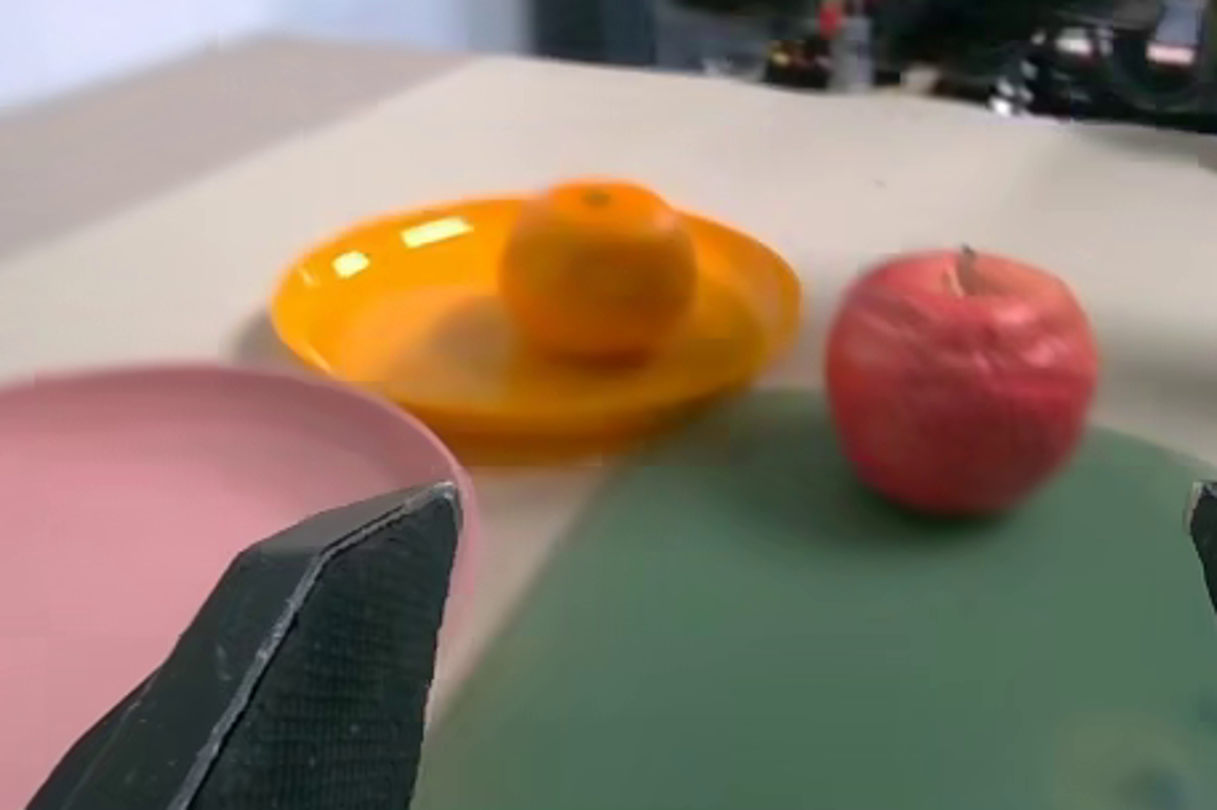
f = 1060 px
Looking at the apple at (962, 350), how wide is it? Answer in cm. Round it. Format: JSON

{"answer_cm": 8}

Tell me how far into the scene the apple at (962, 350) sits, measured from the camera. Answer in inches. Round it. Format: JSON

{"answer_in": 11}

